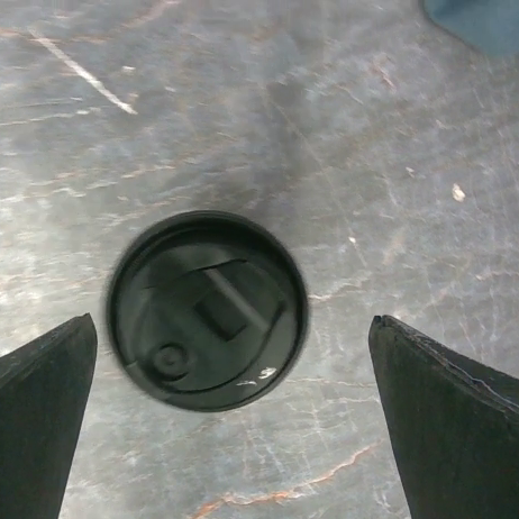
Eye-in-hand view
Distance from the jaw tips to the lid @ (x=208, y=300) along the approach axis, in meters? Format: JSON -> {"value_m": 0.030}
